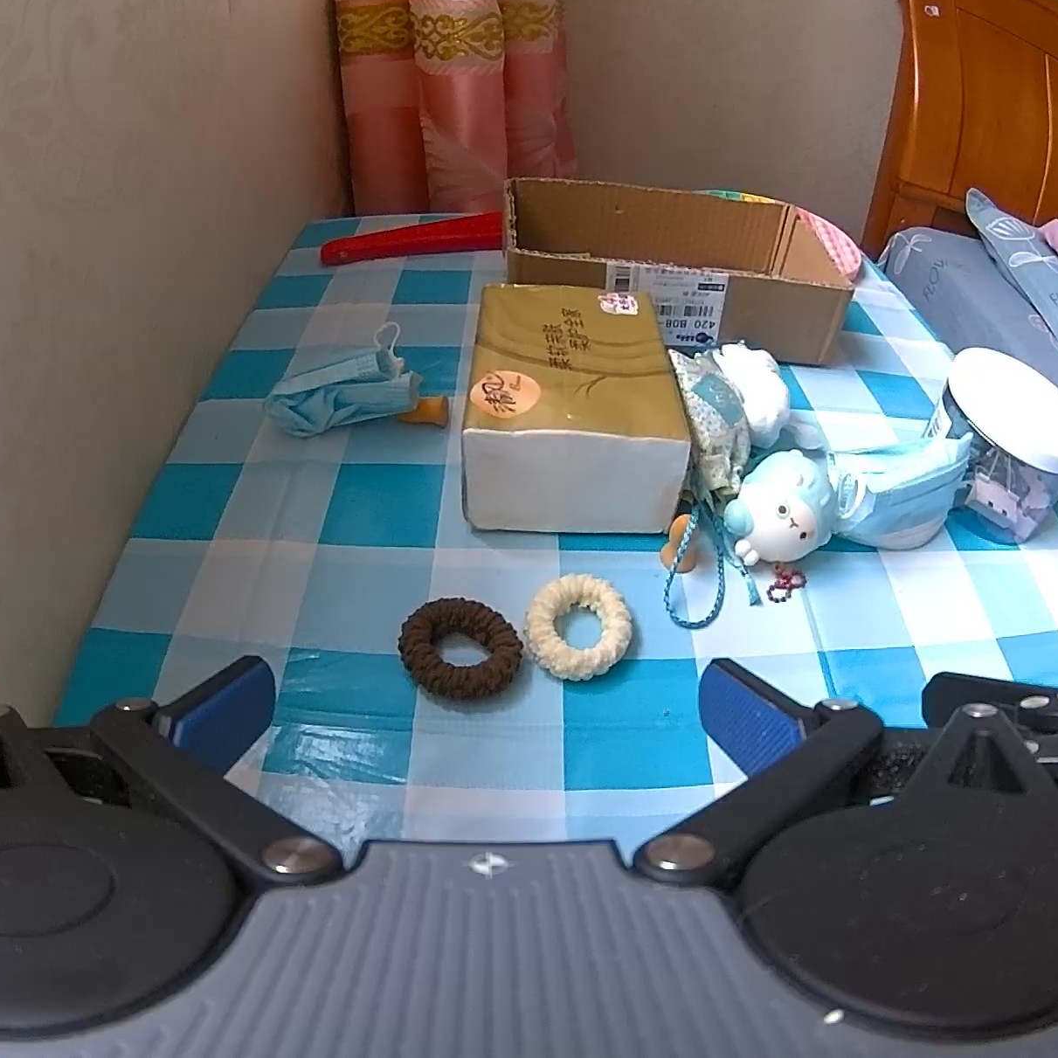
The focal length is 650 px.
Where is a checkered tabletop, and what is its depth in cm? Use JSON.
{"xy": [356, 498], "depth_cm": 32.2}
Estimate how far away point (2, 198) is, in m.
0.182
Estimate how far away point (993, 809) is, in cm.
5.1
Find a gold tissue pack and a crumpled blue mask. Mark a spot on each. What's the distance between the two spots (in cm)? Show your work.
Gold tissue pack: pixel (573, 411), depth ≈ 26.8 cm
Crumpled blue mask: pixel (337, 389), depth ≈ 33.2 cm
Gap across the image ≈ 11.7 cm
Depth gap = 33.2 - 26.8 = 6.4 cm
Distance = sqrt(gap across the image^2 + depth gap^2) = sqrt(11.7^2 + 6.4^2) = 13.3 cm
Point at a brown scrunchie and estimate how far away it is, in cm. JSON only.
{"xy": [459, 661], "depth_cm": 25.6}
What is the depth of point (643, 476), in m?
0.274
